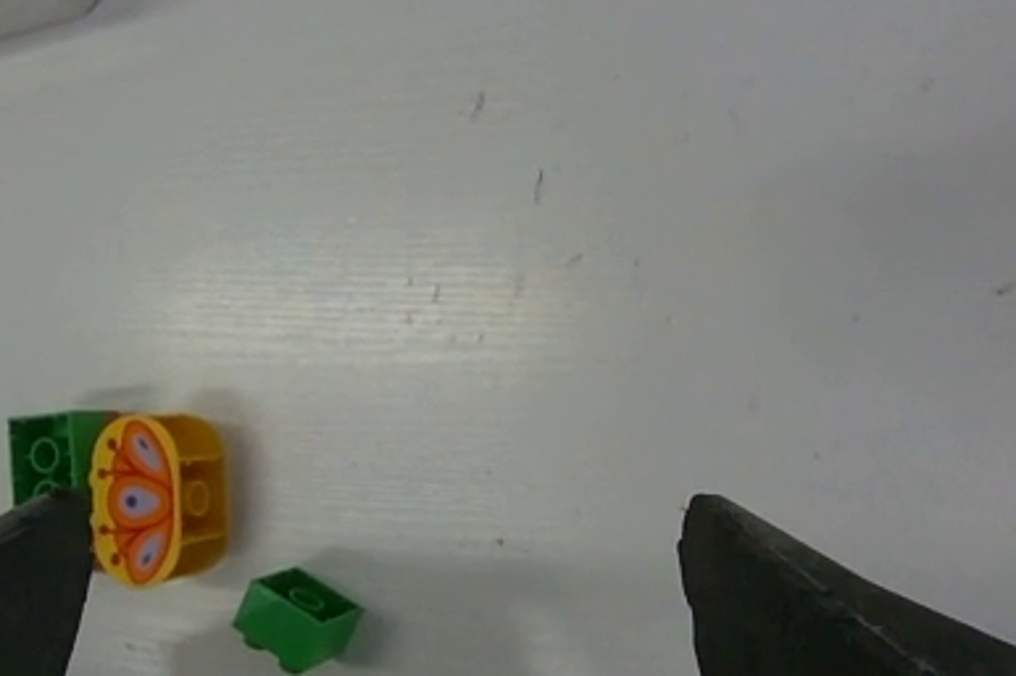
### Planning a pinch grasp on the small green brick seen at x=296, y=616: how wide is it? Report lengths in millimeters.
39 millimeters

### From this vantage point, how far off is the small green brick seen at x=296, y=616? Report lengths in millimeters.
353 millimeters

